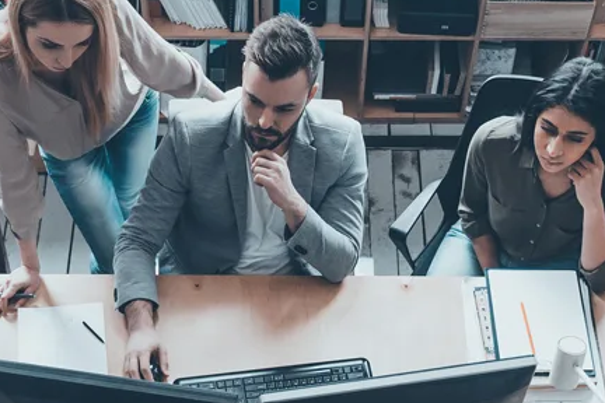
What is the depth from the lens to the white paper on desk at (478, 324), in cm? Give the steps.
Edges: (472, 278), (481, 360)
True span parallel to the image plane ~ 18.7 cm
Span in pixels = sqrt((481 - 472)**2 + (360 - 278)**2) = 82 px
Focal length ~ 1050 px
Depth = focal length * true span / span in pixels = 1050 * 18.7 / 82 = 239.5 cm
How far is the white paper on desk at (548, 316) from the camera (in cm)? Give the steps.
Edges: (491, 323), (592, 323)
True span parallel to the image plane ~ 23.0 cm
Span in pixels = 592 - 491 = 101 px
Depth = focal length * true span / span in pixels = 1050 * 23.0 / 101 = 239.1 cm
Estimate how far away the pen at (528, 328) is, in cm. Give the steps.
Edges: (521, 301), (534, 355)
True span parallel to the image plane ~ 12.4 cm
Span in pixels = sqrt((534 - 521)**2 + (355 - 301)**2) = 56 px
Depth = focal length * true span / span in pixels = 1050 * 12.4 / 56 = 232.5 cm
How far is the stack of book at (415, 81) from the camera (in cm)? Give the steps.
Edges: (365, 78), (464, 77)
True span parallel to the image plane ~ 35.3 cm
Span in pixels = sqrt((464 - 365)**2 + (78 - 77)**2) = 99 px
Depth = focal length * true span / span in pixels = 1050 * 35.3 / 99 = 374.4 cm
